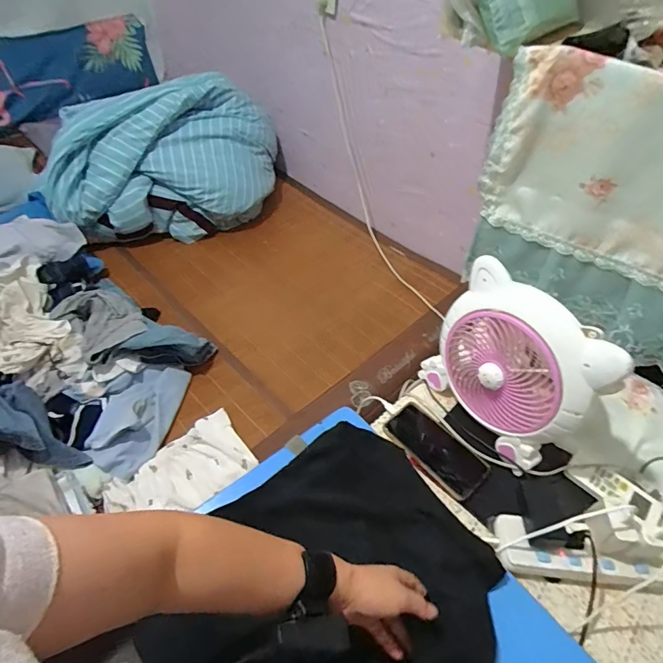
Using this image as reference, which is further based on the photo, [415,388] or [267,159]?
[267,159]

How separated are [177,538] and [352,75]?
1.395 meters

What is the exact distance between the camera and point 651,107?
569 millimetres

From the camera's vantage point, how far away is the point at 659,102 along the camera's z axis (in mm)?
561

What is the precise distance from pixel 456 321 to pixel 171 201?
3.538ft

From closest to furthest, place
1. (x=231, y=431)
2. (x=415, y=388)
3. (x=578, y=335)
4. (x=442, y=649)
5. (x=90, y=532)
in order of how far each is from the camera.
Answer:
(x=90, y=532), (x=442, y=649), (x=578, y=335), (x=415, y=388), (x=231, y=431)

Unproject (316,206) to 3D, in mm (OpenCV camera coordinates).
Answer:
(-58, -477, 1662)

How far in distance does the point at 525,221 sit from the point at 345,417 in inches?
17.92

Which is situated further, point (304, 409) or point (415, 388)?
point (304, 409)

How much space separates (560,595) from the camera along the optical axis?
22.34 inches

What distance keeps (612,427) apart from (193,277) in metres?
1.162

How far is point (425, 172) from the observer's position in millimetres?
1308

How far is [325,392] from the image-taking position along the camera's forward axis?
1.132m

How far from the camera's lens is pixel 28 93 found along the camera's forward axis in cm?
157.8

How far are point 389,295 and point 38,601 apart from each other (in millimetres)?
1217

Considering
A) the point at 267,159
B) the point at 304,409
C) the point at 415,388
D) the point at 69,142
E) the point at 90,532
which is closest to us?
the point at 90,532

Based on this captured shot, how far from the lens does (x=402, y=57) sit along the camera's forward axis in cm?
119.8

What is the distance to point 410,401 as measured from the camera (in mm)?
733

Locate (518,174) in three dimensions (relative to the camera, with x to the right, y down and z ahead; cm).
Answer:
(31.1, -26.0, 72.6)

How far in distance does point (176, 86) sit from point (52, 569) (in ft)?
4.600

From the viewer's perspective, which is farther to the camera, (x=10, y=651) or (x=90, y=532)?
(x=90, y=532)

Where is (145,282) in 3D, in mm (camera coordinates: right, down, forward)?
(-579, -153, 1363)

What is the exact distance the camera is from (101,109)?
1275 mm
